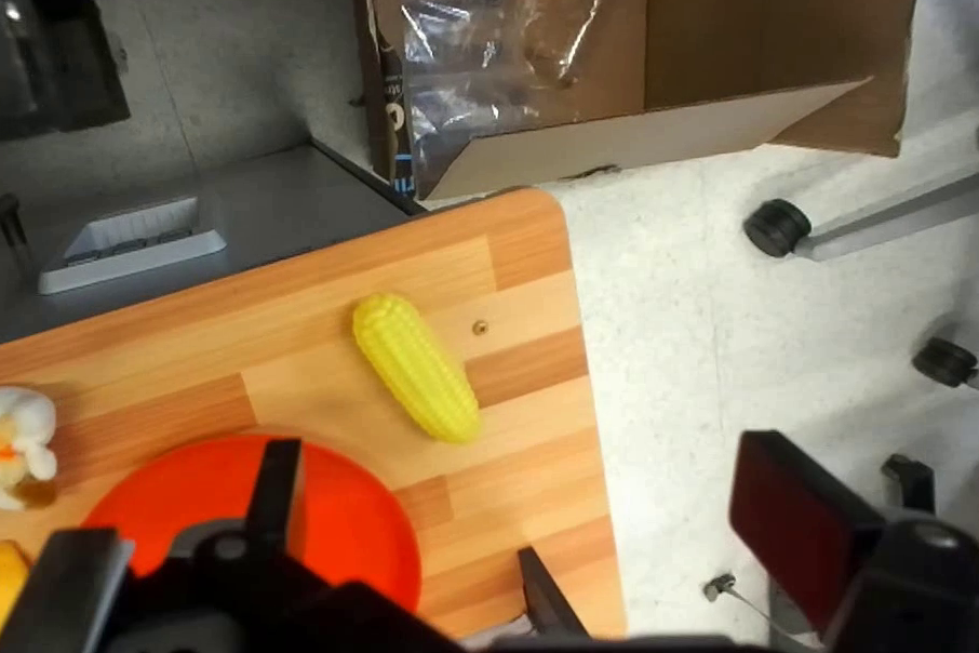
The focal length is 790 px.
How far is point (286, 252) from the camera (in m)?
0.376
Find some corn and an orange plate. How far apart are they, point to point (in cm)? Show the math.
Corn: pixel (424, 378), depth ≈ 38.3 cm
Orange plate: pixel (188, 490), depth ≈ 38.1 cm
Offset across the image ≈ 12.5 cm
Depth offset = 38.3 - 38.1 = 0.2 cm
Total distance = sqrt(offset across the image^2 + depth offset^2) = sqrt(12.5^2 + 0.2^2) = 12.5 cm
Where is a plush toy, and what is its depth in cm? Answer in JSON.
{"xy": [1, 420], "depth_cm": 33.3}
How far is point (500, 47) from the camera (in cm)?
87.0
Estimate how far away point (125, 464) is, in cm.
38.6
